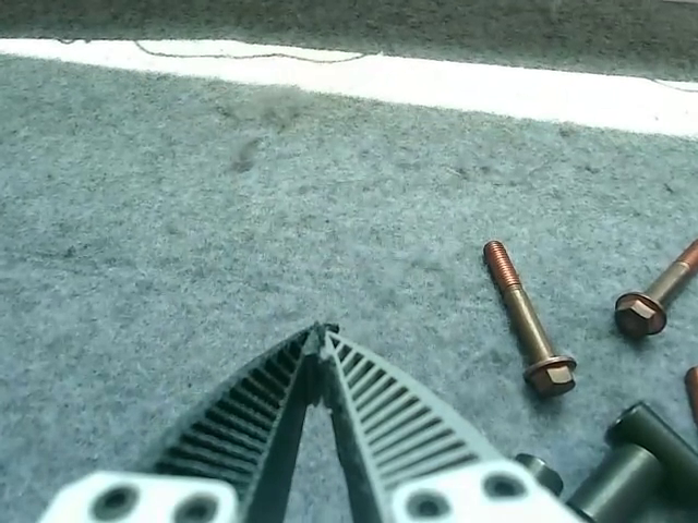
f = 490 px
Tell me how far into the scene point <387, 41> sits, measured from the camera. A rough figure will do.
35 cm
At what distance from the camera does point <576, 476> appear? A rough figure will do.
18 cm
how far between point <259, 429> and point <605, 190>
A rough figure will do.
25 cm
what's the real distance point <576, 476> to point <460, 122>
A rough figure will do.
20 cm
